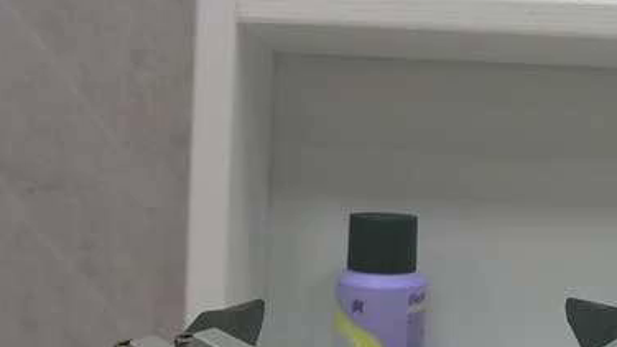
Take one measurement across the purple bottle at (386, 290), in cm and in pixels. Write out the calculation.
Real span ≈ 4.3 cm
Endpoints: (336, 288), (425, 292)
Span in the image = √((425 - 336)² + (292 - 288)²) = 89 px
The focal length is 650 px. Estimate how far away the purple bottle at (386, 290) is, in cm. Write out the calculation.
Depth = focal length × real span / span in the image = 650 × 4.3 / 89 = 31.4 cm
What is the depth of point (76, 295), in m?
0.379
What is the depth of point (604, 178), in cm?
37.5
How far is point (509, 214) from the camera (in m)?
0.376
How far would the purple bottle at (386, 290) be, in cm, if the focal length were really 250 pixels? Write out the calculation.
Depth = focal length × real span / span in the image = 250 × 4.3 / 89 = 12.1 cm
